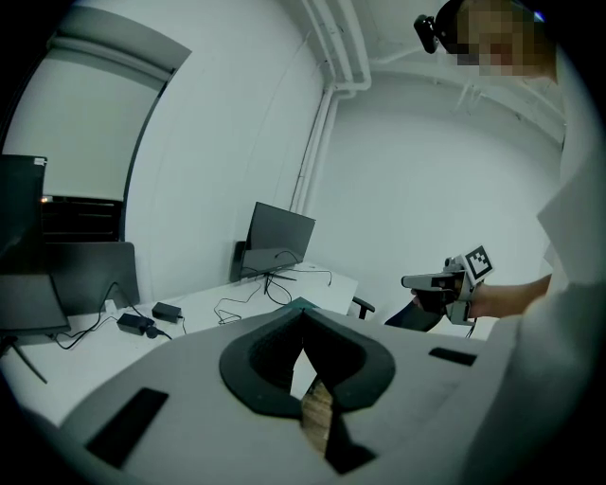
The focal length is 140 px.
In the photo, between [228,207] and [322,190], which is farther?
[322,190]

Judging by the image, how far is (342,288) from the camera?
1.096 metres

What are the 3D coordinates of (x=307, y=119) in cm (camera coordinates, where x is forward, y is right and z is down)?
(106.2, 4.5, -109.2)

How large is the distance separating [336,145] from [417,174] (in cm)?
92.0

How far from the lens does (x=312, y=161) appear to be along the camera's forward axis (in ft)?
3.937

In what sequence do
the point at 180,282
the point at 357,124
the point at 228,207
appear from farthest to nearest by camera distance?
the point at 357,124, the point at 228,207, the point at 180,282

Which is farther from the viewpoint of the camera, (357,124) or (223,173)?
(357,124)

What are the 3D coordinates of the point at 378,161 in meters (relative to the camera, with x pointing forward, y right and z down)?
(1.276, 0.791, -0.828)

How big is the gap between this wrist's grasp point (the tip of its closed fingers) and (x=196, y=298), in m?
0.662

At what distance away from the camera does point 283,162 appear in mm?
992

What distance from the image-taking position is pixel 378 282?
133.2cm

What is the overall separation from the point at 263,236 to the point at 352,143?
4.805 feet

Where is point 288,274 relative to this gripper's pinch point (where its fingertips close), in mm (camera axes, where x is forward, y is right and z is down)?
(1003, -119, 211)

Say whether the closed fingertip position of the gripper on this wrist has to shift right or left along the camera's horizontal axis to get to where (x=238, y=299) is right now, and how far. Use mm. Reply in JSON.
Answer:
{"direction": "left", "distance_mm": 316}

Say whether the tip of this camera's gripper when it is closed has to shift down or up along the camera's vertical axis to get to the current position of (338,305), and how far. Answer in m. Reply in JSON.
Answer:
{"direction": "down", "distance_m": 0.345}

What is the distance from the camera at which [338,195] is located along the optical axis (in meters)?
1.447

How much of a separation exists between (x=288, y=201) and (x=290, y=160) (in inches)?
13.23

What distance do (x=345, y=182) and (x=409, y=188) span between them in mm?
662

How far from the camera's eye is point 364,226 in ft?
4.492

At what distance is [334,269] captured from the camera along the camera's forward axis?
4.909ft

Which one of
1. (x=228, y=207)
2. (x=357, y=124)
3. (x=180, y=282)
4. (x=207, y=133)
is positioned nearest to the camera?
(x=207, y=133)

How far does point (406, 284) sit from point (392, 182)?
1.375 metres

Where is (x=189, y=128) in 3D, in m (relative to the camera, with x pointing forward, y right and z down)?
(0.404, -0.462, -0.464)

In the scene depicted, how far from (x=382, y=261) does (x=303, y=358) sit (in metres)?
1.221

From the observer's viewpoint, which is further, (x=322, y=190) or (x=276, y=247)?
(x=322, y=190)

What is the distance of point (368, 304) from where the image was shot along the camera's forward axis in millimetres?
1213

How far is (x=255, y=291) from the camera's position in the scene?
746mm
